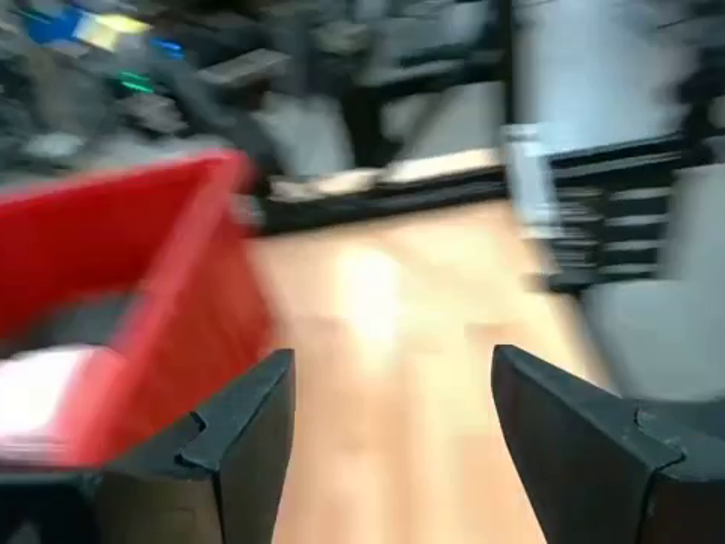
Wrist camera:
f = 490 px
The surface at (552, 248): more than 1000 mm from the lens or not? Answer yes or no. No.
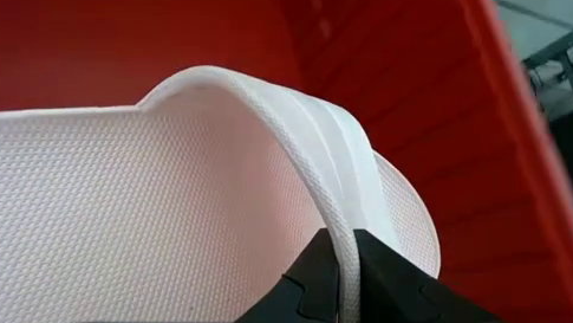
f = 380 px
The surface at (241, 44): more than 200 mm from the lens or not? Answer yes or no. Yes.
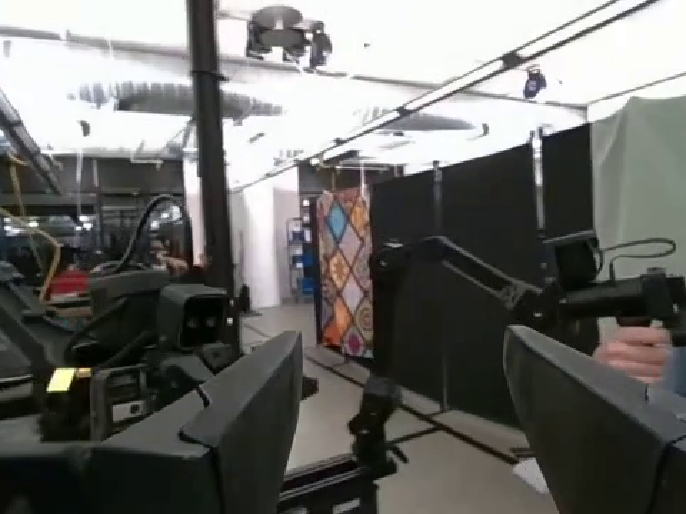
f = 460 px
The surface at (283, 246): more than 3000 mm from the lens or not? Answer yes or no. Yes.
